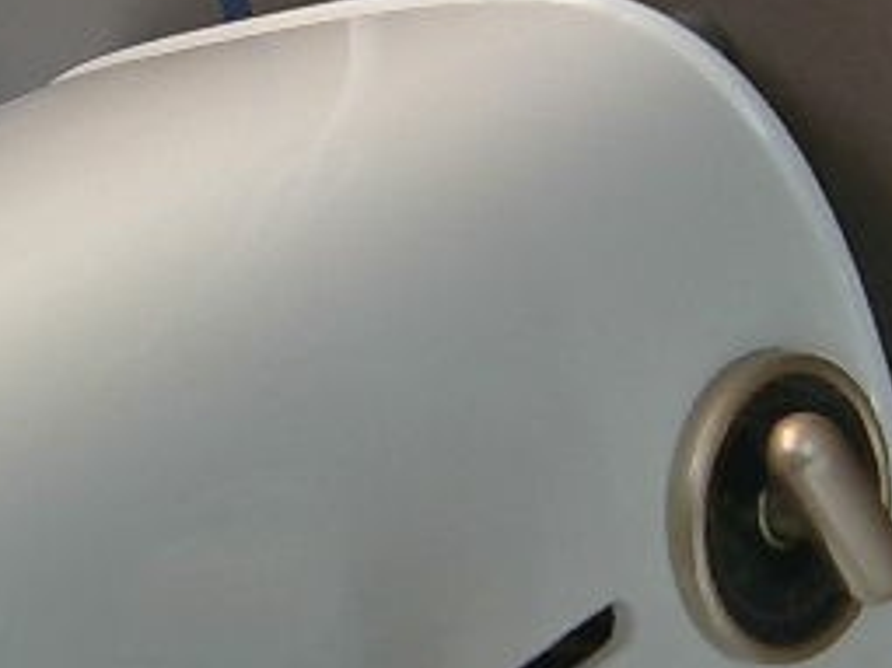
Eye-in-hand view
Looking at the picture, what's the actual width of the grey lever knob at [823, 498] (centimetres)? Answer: 1.4 cm.
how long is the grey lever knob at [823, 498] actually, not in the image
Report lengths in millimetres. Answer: 26 mm.
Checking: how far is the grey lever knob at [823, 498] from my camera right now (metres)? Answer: 0.193 m.
